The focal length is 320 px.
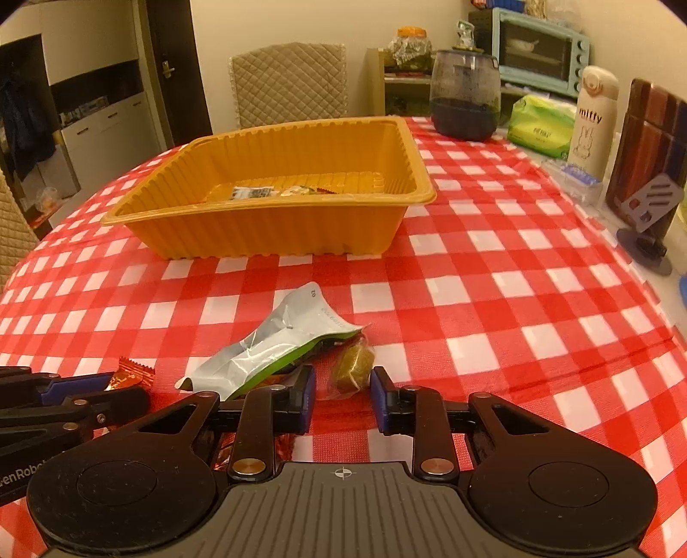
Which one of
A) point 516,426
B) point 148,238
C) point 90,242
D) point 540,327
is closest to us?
point 516,426

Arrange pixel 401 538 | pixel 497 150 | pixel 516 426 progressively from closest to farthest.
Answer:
1. pixel 401 538
2. pixel 516 426
3. pixel 497 150

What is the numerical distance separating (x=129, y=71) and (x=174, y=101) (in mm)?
610

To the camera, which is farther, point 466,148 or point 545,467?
point 466,148

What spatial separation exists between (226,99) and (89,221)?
1.112m

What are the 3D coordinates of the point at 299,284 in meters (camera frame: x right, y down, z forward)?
(-0.032, -0.009, 0.234)

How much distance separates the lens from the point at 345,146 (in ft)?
1.136

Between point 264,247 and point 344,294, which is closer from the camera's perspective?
point 344,294

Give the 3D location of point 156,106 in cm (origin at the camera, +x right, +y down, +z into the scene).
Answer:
(-178.2, -181.5, 228.1)

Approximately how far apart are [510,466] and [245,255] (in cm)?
24.9

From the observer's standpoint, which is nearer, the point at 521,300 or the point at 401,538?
the point at 401,538

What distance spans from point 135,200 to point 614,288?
445 millimetres

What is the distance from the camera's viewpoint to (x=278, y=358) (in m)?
0.148

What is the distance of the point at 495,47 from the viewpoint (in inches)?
30.77

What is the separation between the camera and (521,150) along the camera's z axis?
46.2 centimetres

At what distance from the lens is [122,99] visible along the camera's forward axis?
1931 mm

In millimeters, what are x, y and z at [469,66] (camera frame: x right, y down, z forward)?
(199, -364, 382)

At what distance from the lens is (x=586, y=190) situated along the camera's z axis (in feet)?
0.993

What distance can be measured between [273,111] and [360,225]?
1.061 m

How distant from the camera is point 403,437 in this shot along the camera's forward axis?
14.8cm

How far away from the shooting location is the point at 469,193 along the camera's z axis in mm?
320

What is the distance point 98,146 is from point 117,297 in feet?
8.122

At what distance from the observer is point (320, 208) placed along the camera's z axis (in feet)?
0.682
